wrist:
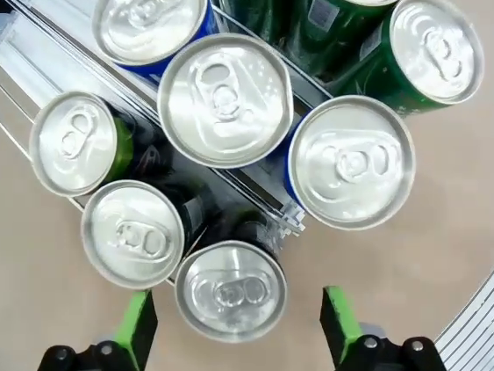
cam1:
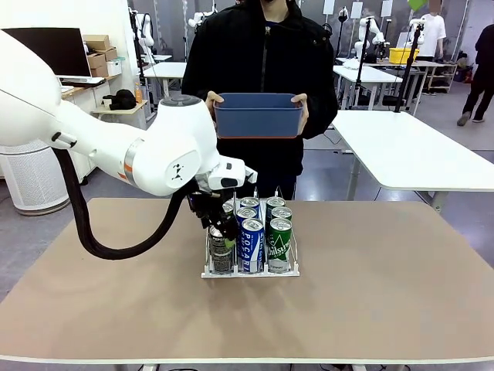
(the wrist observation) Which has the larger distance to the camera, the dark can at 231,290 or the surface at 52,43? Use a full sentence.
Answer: Looking at the dark can at 231,290 and the surface at 52,43, the one further back is the surface at 52,43.
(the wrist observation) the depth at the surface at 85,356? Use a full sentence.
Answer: The surface at 85,356 lies at roughly 8.7 cm from the camera.
